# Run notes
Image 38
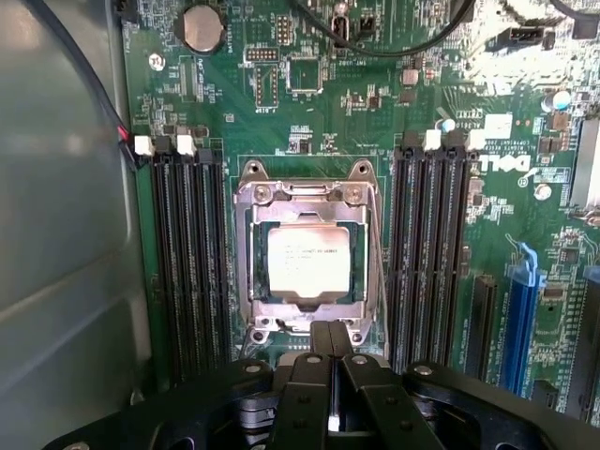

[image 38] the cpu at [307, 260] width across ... 4 centimetres
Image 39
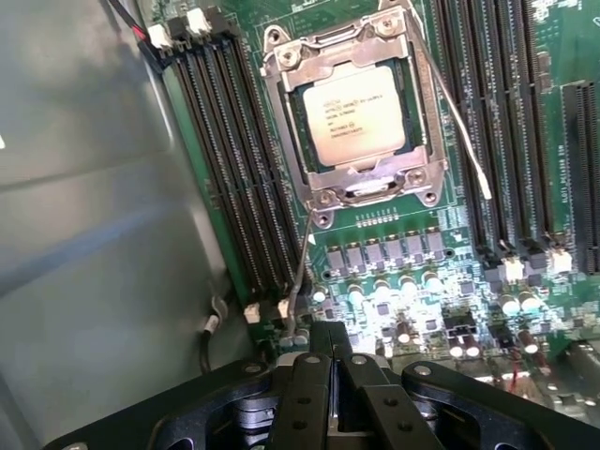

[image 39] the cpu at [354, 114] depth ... 17 centimetres
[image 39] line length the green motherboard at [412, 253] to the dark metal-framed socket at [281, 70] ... 11 centimetres
